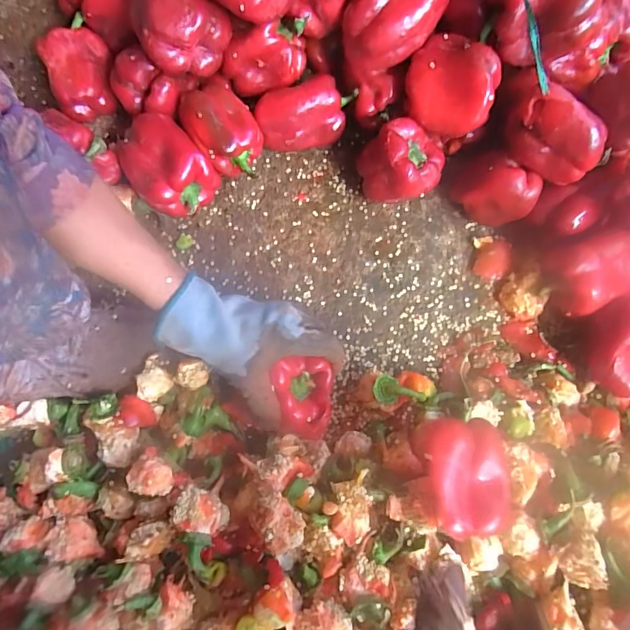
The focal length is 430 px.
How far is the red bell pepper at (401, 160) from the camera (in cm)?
43.4
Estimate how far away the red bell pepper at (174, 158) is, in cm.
43.6
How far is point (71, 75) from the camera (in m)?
0.405
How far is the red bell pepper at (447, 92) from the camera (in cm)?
38.7
